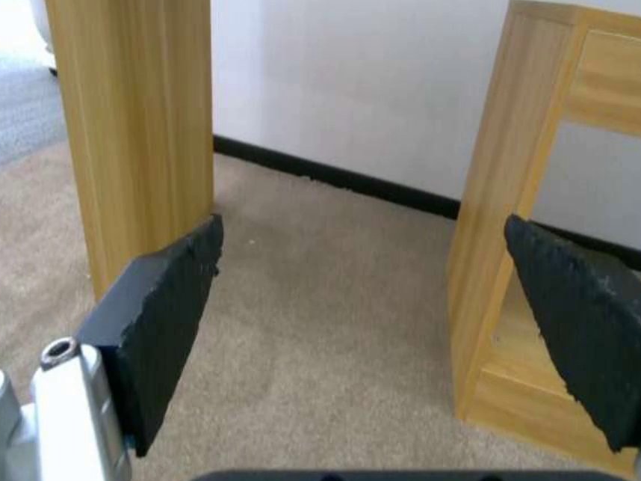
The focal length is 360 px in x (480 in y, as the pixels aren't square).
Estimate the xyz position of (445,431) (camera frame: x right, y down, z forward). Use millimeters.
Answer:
(220, 251, 630)

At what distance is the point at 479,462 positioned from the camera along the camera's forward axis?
23.28 inches

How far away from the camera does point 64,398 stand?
0.233 ft

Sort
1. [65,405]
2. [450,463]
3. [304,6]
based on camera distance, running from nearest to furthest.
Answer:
[65,405], [450,463], [304,6]

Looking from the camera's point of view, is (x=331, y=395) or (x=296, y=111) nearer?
(x=331, y=395)

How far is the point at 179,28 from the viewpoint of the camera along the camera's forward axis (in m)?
0.79

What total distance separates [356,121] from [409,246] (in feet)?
1.09

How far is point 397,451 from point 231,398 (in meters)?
0.29

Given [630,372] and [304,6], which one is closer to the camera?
[630,372]

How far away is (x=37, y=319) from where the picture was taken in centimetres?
66.6

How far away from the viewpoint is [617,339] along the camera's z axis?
7.8 centimetres

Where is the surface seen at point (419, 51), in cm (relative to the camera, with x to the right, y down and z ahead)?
(27.8, -39.8, 99.8)

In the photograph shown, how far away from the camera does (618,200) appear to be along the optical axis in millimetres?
982

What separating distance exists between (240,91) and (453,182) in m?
0.72

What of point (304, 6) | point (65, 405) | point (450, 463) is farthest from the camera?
point (304, 6)

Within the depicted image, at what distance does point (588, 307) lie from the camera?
0.282 ft

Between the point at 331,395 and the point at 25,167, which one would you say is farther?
the point at 25,167

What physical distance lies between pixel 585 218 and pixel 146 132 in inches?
46.13

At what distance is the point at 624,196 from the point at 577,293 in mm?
1190

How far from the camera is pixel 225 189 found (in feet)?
3.74

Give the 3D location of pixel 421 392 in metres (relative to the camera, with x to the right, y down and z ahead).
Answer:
(0.193, 0.216, 0.685)

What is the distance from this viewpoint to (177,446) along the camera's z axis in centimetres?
53.9

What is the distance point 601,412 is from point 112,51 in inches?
28.90
